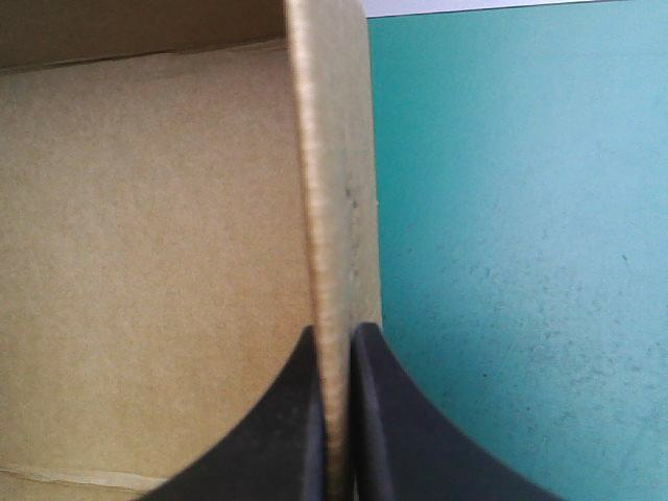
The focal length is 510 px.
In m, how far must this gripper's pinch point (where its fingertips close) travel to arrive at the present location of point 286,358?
0.074

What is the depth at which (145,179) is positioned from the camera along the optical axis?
0.648ft

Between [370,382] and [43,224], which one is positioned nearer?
[370,382]

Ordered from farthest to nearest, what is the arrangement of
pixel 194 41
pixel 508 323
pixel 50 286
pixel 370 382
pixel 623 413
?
pixel 508 323
pixel 623 413
pixel 50 286
pixel 194 41
pixel 370 382

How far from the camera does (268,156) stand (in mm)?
187

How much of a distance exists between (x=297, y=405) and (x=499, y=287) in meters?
0.302

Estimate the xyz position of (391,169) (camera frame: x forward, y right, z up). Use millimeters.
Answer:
(433, 50, 48)

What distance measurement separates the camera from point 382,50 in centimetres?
49.0

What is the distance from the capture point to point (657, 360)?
30.8 centimetres

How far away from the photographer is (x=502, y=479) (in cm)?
6.3

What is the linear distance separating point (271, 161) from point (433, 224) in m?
0.235

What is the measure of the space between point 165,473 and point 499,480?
181mm

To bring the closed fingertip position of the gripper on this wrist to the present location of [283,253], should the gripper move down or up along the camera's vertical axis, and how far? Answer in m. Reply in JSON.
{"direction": "up", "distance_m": 0.022}

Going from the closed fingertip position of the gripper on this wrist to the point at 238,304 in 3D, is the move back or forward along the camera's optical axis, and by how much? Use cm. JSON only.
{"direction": "forward", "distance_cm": 7.2}

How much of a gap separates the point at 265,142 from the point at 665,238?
280 millimetres

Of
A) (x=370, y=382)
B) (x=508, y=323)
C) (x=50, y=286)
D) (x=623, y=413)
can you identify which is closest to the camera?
(x=370, y=382)

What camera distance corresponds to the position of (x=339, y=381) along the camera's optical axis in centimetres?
9.5

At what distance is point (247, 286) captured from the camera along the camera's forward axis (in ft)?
0.634

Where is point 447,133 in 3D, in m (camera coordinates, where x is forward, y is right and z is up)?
(0.426, 0.094, 0.077)

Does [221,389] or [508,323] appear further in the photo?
[508,323]

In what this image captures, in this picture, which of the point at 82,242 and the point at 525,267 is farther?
the point at 525,267

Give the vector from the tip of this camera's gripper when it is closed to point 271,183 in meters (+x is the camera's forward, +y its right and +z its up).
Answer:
(0.065, -0.024, 0.048)

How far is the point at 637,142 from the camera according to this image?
0.363 metres

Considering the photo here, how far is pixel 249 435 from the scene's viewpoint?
7.5cm

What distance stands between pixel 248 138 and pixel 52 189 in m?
0.084

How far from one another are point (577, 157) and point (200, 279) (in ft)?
0.975

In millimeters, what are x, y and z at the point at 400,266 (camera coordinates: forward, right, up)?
(395, 52, -31)
